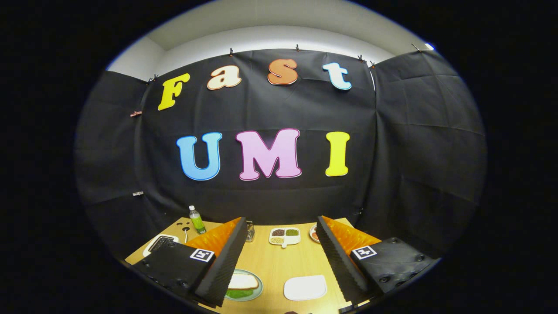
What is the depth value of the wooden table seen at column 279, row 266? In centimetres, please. 43.9 cm
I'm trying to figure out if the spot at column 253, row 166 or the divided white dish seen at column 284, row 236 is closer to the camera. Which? The divided white dish seen at column 284, row 236
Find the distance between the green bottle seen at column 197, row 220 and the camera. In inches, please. 24.3 in
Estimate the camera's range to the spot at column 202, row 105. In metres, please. 0.737 m
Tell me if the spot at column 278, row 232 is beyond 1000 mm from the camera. No
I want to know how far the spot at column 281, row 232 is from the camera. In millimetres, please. 688 mm
